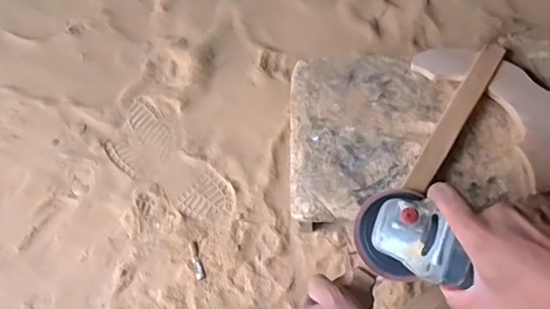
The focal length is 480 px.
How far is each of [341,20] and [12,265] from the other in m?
0.65

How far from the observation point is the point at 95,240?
0.72 meters

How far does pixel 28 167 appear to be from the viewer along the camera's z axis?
73.8 centimetres

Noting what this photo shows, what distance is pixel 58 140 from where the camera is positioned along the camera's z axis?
748 mm

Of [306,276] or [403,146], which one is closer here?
[403,146]

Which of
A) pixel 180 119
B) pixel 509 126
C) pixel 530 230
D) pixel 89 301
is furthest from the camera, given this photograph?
pixel 180 119

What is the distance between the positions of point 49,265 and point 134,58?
35.3 cm

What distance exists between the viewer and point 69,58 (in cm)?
78.9

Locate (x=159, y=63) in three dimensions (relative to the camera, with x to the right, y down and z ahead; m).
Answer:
(-0.192, -0.151, 0.790)

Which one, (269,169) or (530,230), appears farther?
(269,169)

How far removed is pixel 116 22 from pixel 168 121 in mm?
205

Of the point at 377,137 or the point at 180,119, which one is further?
the point at 180,119

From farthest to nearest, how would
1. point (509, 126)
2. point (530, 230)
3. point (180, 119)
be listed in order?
point (180, 119) > point (509, 126) > point (530, 230)

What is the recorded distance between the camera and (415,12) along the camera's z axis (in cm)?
79.9

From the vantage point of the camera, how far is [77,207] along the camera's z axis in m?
0.73

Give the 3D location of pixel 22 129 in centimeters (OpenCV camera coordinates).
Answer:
(-40.0, -3.9, 75.2)

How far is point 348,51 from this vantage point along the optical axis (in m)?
0.80

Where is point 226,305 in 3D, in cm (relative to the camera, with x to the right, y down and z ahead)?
(-7.1, 21.8, 68.7)

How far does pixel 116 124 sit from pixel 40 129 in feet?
0.38

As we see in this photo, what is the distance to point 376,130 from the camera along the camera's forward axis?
1.920 ft

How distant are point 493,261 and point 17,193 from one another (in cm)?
67.1

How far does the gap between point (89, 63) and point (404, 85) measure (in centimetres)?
51.3

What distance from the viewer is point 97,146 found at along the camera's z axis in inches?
29.55
